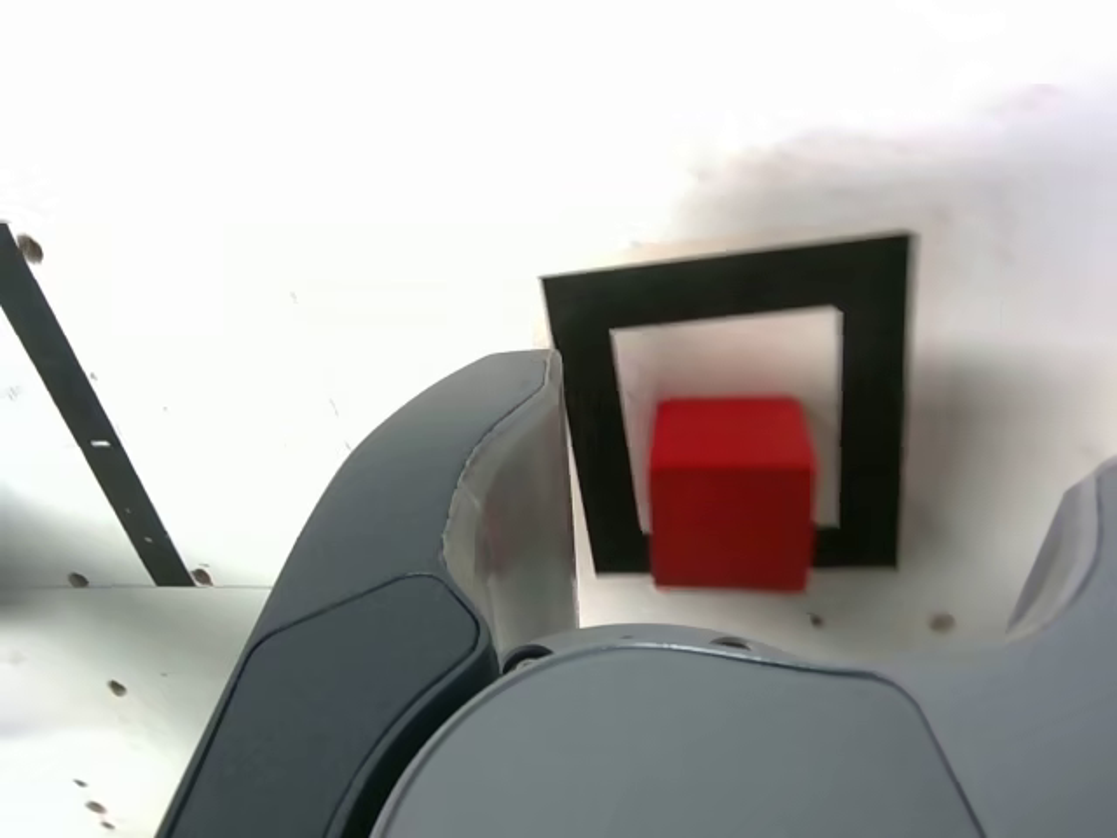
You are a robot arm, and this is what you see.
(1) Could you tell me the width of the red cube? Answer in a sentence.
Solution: The red cube is roughly 3.9 centimetres across.
